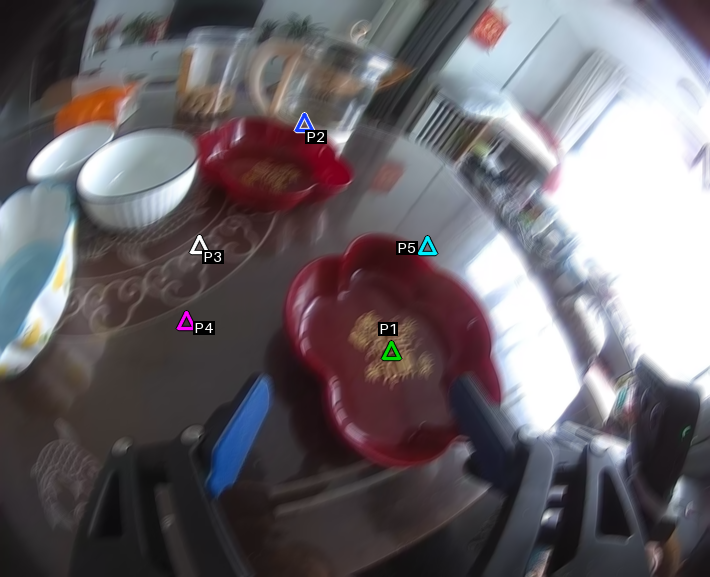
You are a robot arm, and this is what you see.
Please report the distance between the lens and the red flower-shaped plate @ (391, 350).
8.1 inches
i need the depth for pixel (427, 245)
13.5 inches
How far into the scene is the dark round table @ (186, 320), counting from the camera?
6.4 inches
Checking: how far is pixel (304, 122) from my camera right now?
13.7 inches
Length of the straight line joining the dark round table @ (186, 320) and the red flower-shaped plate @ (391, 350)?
6.0 inches
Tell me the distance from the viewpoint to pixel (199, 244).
7.7 inches
